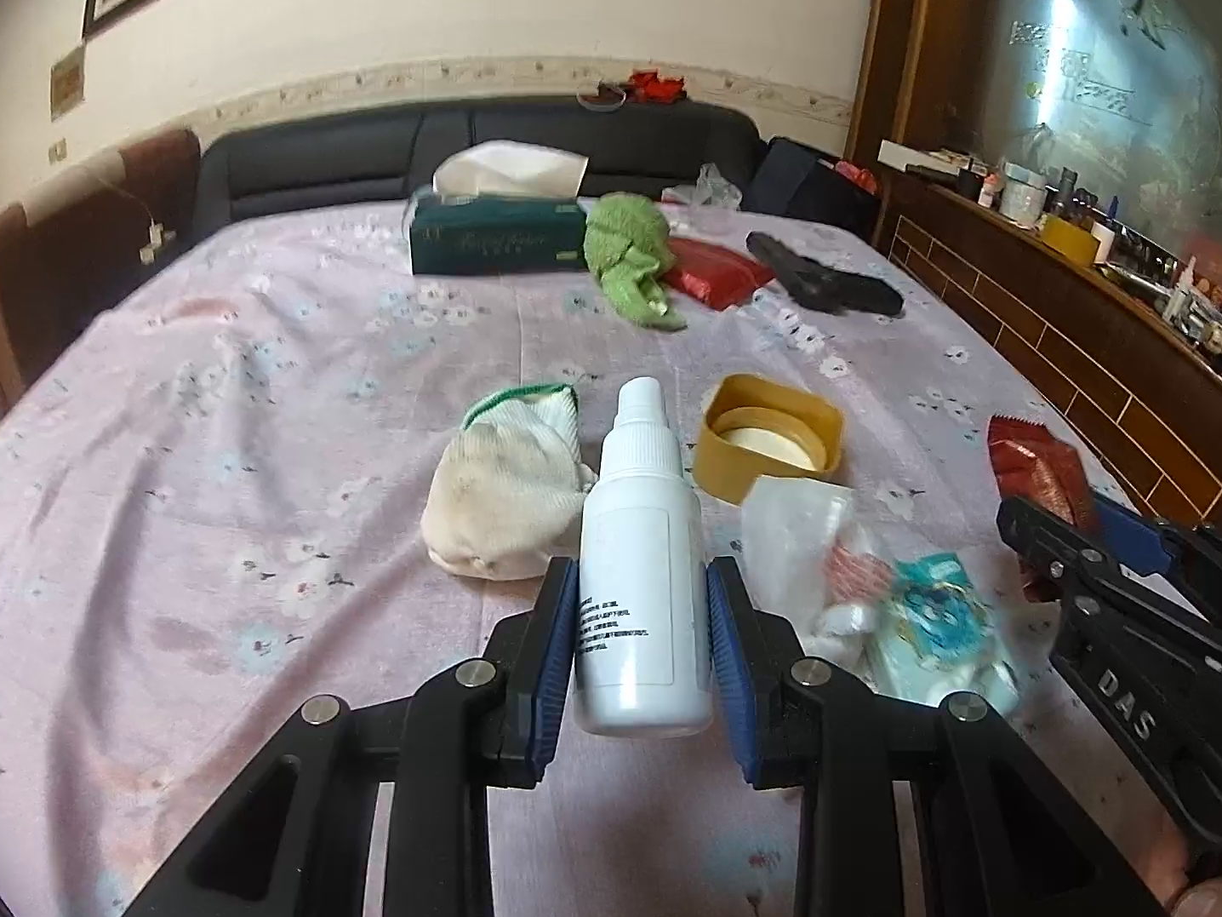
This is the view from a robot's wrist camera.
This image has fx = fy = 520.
Measure the width of the white bottle seen at (x=644, y=672) from the image.
=> approximately 2.6 centimeters
What distance is the white bottle seen at (x=644, y=672) from the camera at?
=> approximately 8.9 centimeters
